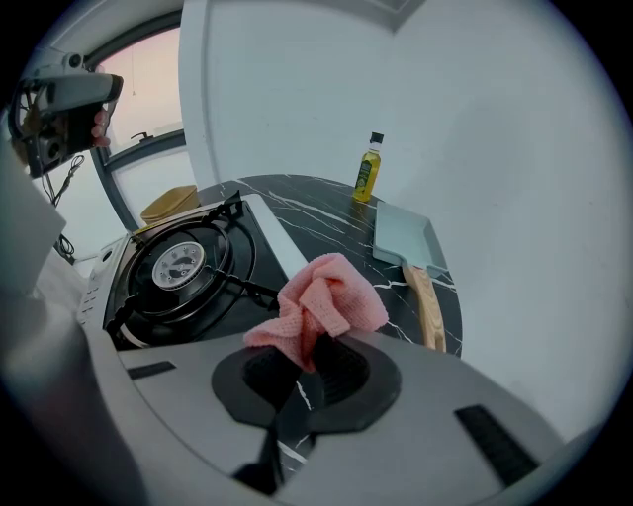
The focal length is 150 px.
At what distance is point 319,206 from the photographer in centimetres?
41.1

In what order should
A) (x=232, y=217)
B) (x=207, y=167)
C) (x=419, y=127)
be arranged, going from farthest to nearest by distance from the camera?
1. (x=207, y=167)
2. (x=419, y=127)
3. (x=232, y=217)

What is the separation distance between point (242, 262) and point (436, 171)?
742 millimetres

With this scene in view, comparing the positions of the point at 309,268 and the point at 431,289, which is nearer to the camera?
the point at 309,268

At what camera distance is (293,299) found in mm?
103

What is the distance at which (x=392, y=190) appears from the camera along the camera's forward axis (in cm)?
72.8

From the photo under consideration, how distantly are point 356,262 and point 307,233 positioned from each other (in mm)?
121

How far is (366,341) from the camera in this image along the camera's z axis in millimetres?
73

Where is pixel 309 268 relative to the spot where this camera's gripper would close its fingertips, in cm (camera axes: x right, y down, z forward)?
(0.3, -3.8, 0.9)

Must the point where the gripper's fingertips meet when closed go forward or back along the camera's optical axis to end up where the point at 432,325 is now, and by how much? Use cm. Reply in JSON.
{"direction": "forward", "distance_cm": 2.4}

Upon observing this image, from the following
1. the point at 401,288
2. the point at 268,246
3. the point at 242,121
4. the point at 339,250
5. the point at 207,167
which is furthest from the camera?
the point at 207,167

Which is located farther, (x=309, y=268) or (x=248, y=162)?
(x=248, y=162)

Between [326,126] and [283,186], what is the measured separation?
1.686ft

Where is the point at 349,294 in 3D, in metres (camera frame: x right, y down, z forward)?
(0.026, 0.032, 0.104)

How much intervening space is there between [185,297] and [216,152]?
83.9cm

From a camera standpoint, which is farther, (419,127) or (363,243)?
(419,127)

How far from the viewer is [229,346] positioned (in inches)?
2.61

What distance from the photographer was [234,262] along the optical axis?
0.144 meters

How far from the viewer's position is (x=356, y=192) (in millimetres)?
457

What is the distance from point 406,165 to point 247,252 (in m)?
0.799

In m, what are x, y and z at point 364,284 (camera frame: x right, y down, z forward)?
(0.038, 0.026, 0.108)

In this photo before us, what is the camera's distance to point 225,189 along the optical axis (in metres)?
0.457

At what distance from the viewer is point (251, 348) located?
2.69 inches

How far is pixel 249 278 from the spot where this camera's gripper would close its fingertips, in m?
0.066

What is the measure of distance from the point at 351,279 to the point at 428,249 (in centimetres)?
32.7

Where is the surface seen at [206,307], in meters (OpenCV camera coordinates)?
(-0.092, 0.050, 0.107)

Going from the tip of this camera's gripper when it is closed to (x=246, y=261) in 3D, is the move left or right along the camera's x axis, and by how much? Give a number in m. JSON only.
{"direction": "left", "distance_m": 0.063}
